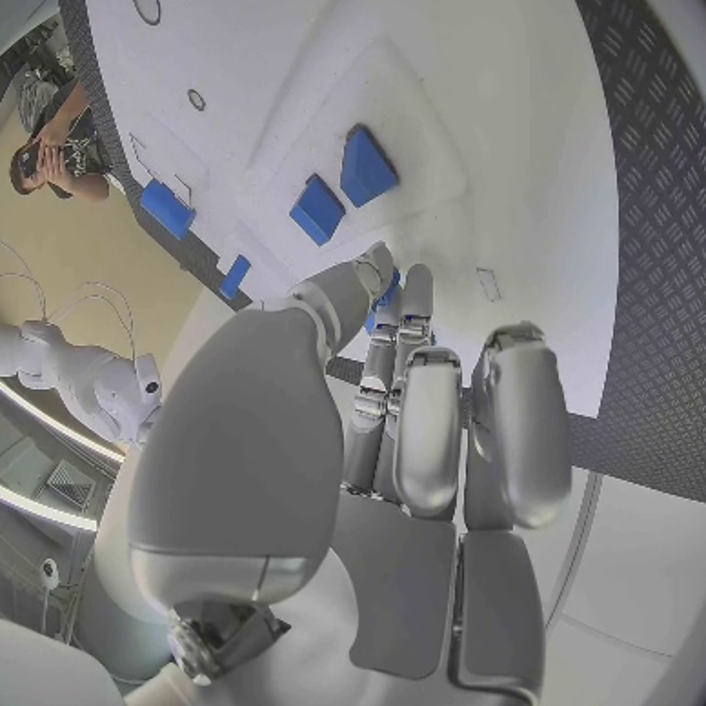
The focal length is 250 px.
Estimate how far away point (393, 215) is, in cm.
10.2
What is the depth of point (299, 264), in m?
0.204
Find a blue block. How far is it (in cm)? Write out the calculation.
Pixel: (366, 171)
Opposite edges: (346, 142), (378, 195)
Apparent size = √((378 - 346)² + (195 - 142)²) = 62 px
True size ≈ 2.0 cm
Depth = focal length · true size / apparent size = 250 · 2.0 / 62 = 8.1 cm
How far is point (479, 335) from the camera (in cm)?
14.0
